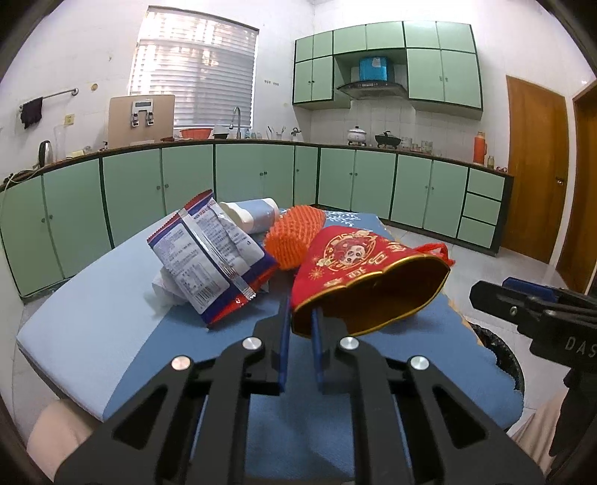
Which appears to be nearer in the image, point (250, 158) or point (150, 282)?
point (150, 282)

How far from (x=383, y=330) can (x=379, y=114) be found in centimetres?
296.6

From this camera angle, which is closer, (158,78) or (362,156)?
(158,78)

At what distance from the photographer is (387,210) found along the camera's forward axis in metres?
2.242

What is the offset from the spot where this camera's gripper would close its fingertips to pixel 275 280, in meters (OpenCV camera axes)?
(-0.030, 0.008, 0.143)

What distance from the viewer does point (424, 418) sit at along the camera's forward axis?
0.041m

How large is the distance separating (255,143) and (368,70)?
5.533ft

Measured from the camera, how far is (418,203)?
2009 mm

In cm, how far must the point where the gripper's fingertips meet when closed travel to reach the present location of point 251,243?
9.9

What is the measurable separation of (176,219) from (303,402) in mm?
208

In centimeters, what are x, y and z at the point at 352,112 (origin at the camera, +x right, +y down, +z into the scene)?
(70.0, -177.1, 265.6)

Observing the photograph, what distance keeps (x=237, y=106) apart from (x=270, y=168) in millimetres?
906

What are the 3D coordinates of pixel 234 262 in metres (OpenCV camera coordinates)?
(-0.060, 0.017, 0.204)

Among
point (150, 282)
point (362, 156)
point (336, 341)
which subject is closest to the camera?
point (336, 341)

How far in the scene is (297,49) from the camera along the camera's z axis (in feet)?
7.670

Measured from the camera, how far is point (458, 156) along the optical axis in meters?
1.982

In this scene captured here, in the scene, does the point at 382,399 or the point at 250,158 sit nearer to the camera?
the point at 382,399

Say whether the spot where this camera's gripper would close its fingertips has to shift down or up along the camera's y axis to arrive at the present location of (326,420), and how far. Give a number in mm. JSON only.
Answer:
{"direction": "down", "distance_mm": 78}

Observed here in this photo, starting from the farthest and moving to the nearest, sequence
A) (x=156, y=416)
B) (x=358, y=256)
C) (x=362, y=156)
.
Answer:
(x=362, y=156) > (x=358, y=256) > (x=156, y=416)

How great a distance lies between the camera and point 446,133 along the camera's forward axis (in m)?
1.986

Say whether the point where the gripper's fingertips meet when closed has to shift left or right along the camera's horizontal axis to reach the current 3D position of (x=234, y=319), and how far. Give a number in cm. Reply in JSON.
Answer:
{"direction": "left", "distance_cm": 6.3}

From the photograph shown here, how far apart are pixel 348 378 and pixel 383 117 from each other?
3040mm

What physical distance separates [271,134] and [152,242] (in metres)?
2.747

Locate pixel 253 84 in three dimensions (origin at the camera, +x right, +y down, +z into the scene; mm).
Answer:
(-550, -1875, 2163)

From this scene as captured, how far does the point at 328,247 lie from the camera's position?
0.470 feet

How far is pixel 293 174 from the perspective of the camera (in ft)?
7.706

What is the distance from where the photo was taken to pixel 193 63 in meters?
1.534
